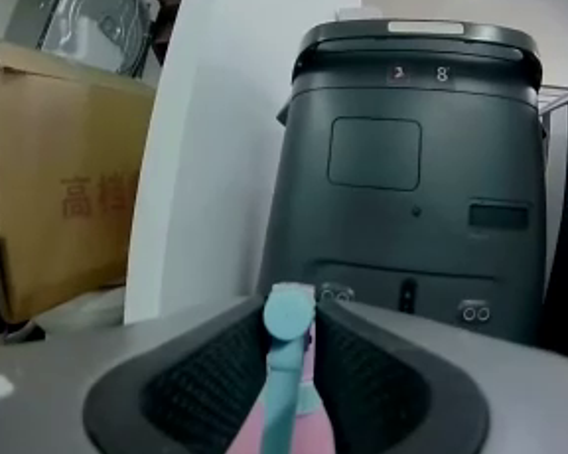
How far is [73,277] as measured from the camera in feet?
1.84

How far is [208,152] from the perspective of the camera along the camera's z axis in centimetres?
59.4

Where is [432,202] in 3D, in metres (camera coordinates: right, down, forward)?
(0.243, -0.033, 0.457)

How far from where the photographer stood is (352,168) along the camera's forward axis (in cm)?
49.5

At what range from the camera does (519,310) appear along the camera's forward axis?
427 mm

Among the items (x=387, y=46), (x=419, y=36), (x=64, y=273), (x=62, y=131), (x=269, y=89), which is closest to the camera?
(x=419, y=36)

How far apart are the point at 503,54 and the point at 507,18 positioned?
6406 millimetres

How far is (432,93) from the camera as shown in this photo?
44.6 cm

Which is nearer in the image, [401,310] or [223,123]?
[401,310]

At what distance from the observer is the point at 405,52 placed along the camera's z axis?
1.438 ft

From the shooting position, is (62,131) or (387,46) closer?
(387,46)

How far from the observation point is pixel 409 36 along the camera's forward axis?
40.2 centimetres

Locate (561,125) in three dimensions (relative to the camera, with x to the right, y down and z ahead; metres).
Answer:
(0.741, -0.229, 0.582)

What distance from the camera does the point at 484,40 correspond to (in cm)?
36.2

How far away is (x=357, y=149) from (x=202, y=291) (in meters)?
0.46

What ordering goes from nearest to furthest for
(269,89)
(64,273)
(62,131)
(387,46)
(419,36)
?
(419,36), (387,46), (62,131), (64,273), (269,89)

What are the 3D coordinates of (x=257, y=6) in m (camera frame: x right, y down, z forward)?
(-0.075, -0.570, 0.640)

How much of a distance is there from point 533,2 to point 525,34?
22.144 feet

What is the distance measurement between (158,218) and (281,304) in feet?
1.58

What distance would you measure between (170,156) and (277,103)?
0.49 m

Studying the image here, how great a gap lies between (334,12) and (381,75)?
138.0 centimetres

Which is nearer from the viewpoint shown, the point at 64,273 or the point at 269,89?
the point at 64,273

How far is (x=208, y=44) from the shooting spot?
50.6cm
